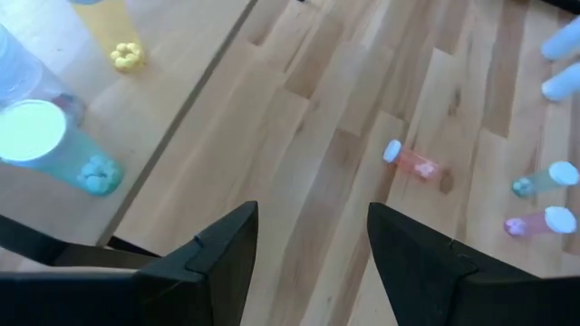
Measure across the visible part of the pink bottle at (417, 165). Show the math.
True size ≈ 7.4 cm
Edge pixels: (386, 147), (436, 177)
Size in pixels = √((436 − 386)² + (177 − 147)²) = 58 px
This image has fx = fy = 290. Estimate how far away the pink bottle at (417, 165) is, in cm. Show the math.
Depth = focal length × true size ÷ size in pixels = 290 × 7.4 ÷ 58 = 37.0 cm
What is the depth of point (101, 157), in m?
0.154
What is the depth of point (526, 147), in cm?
39.4
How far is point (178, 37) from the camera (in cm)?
20.6
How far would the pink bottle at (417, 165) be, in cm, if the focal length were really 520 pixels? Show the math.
Depth = focal length × true size ÷ size in pixels = 520 × 7.4 ÷ 58 = 66.3 cm
